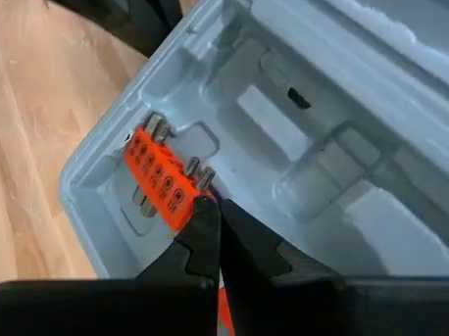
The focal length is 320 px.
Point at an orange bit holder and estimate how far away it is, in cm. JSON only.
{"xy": [162, 180], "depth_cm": 12.1}
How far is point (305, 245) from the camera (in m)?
0.110
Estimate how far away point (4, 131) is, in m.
0.222
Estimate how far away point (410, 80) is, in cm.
8.7
